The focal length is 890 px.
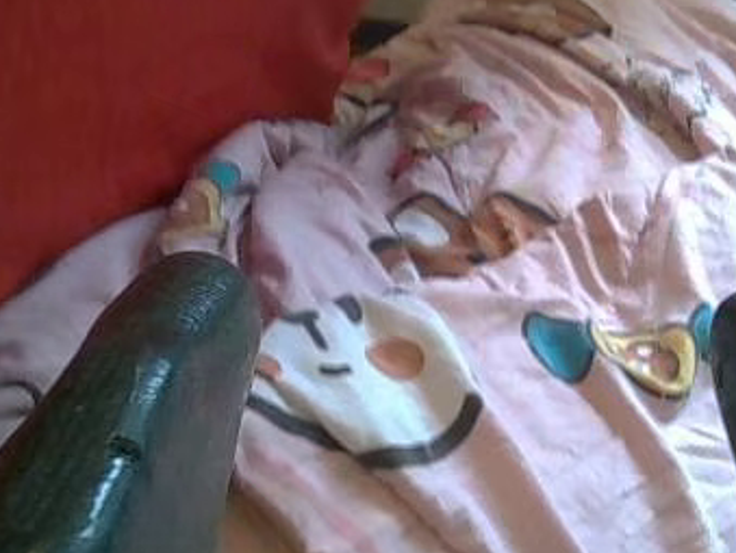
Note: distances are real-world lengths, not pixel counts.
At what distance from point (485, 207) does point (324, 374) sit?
0.297 meters

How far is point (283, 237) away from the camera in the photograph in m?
0.547

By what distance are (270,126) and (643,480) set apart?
0.411 metres

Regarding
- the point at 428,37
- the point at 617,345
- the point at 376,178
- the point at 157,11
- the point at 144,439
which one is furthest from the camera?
the point at 428,37

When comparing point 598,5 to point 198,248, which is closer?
point 198,248

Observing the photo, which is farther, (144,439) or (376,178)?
(376,178)

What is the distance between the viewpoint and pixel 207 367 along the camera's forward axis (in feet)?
0.278

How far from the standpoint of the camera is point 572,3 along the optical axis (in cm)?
98.2

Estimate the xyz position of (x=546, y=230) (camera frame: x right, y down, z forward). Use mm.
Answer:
(124, -32, 607)

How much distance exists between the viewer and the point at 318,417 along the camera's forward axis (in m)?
0.390

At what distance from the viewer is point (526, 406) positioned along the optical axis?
1.514ft

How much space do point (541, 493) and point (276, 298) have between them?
17.7cm

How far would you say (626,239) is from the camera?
0.587m

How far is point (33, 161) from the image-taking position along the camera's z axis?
398 millimetres

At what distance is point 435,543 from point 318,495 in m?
0.057

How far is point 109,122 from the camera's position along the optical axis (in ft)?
1.476

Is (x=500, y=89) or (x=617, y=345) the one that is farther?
(x=500, y=89)

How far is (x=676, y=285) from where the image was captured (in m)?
0.548

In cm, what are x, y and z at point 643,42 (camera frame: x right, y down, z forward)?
(29.2, -24.9, 91.0)

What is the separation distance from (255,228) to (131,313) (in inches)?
18.70

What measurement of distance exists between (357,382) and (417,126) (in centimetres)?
43.2

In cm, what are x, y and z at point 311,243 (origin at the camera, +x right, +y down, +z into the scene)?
(-3.6, -2.0, 55.2)

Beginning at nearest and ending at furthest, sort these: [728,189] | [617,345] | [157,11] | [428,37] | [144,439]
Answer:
[144,439] → [157,11] → [617,345] → [728,189] → [428,37]
